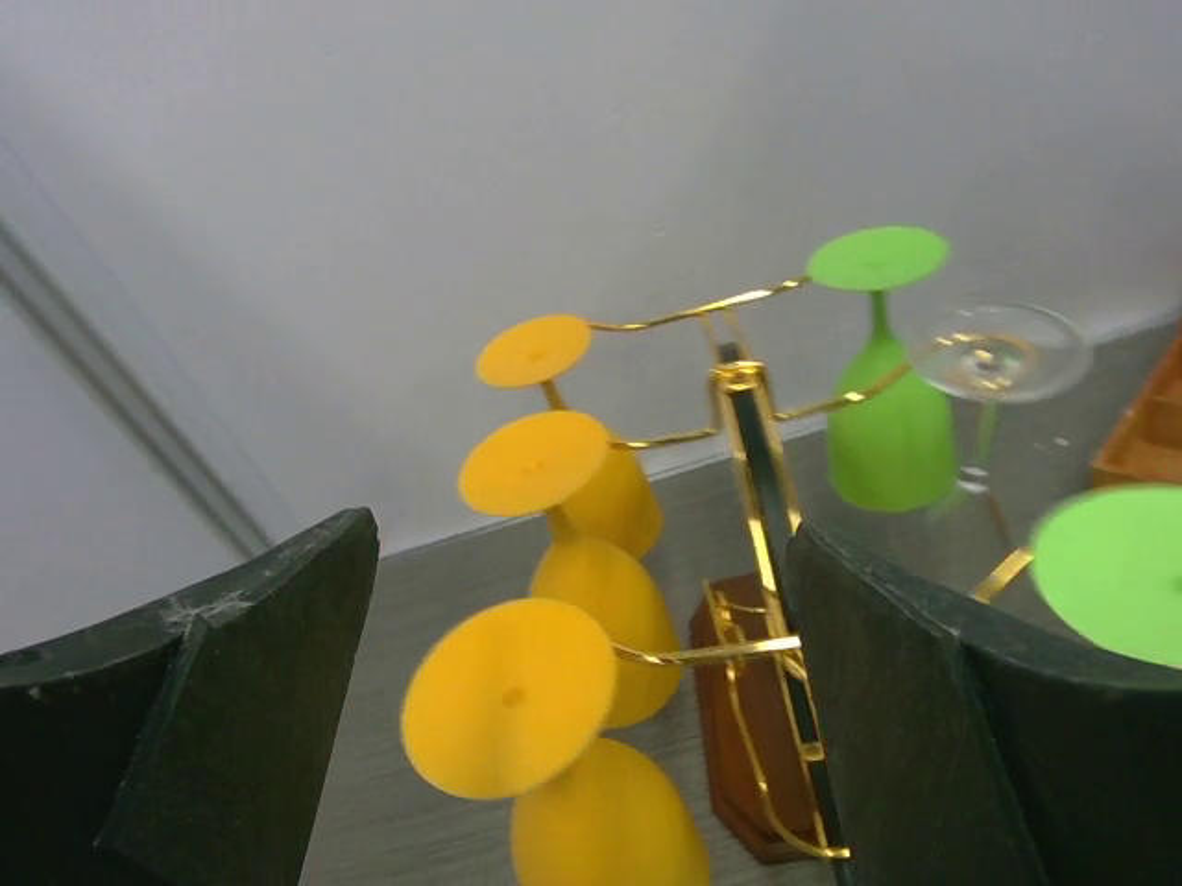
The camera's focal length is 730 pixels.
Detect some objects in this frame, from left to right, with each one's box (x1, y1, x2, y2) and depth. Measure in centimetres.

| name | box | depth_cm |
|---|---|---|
| yellow wine glass | [401, 598, 709, 886] | 24.3 |
| yellow wine glass | [458, 410, 681, 727] | 35.6 |
| yellow wine glass | [476, 314, 663, 557] | 48.2 |
| green wine glass | [807, 227, 957, 513] | 45.0 |
| clear wine glass | [911, 305, 1093, 548] | 31.1 |

